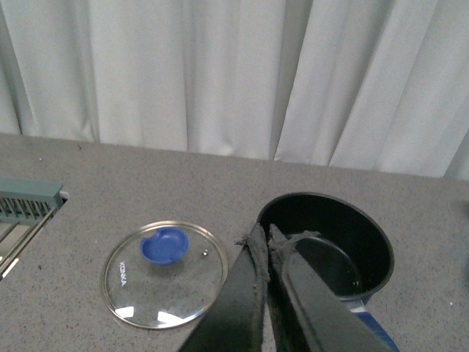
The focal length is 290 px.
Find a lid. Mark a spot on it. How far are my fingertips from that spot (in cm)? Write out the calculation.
Where the fingertips would meet: at (259, 242), depth ≈ 10.2 cm
Lid: at (165, 273), depth ≈ 40.3 cm
Ahead = object depth - fingertip depth = 40.3 - 10.2 = 30.1 cm
Right of the fingertips ≈ -10.4 cm
Down from the fingertips ≈ 10.6 cm
Distance = sqrt(ahead^2 + right^2 + down^2) = sqrt(30.1^2 + (-10.4)^2 + 10.6^2) = 33.6 cm
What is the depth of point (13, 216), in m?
0.563
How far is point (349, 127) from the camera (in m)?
0.594
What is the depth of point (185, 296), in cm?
37.6
